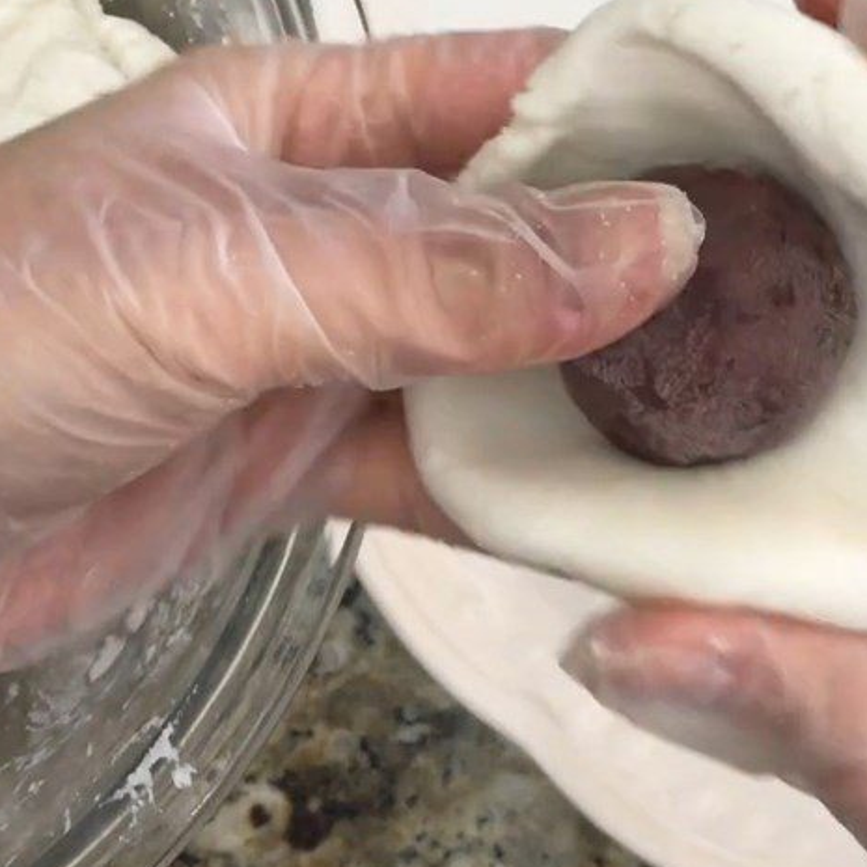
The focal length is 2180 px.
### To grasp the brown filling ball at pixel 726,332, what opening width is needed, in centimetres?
3.7 cm

